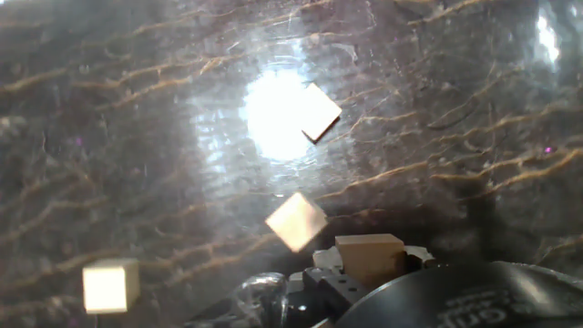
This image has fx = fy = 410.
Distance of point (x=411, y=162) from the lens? Approximately 33.2cm.
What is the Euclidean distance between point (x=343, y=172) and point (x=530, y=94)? Approximately 16.2cm.
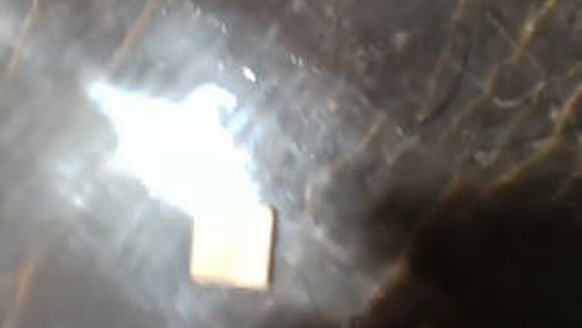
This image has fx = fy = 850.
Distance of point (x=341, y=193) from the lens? Approximately 36.2cm.
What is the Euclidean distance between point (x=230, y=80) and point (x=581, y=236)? Approximately 16.0cm.
